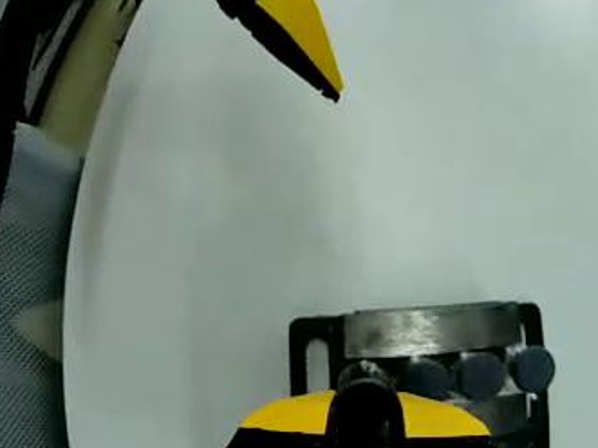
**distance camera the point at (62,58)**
1.393 meters

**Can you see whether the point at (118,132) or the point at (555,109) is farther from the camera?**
The point at (118,132)

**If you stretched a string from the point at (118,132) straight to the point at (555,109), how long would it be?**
0.329 meters

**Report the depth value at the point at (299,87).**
0.257 meters

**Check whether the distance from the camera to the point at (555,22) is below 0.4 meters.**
Yes

